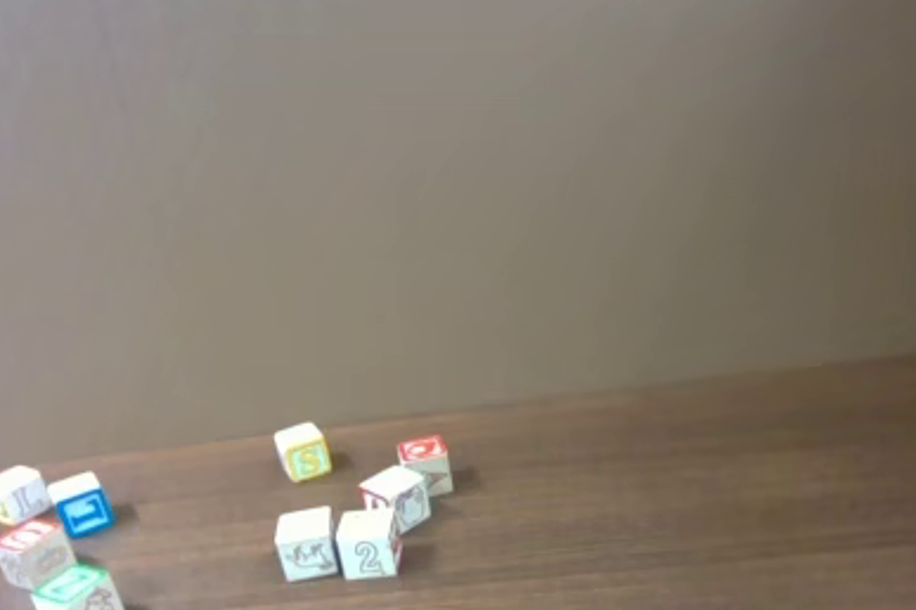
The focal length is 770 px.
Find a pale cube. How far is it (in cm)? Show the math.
Position in the image: (368, 540)
Endpoints: (366, 512), (372, 578)
Size in the image = sqrt((372 - 366)^2 + (578 - 512)^2) = 66 px
True size ≈ 3.8 cm
Depth = focal length * true size / size in the image = 770 * 3.8 / 66 = 44.3 cm
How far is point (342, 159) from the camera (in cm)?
56.1
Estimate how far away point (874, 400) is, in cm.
58.1
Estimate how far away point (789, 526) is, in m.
0.45
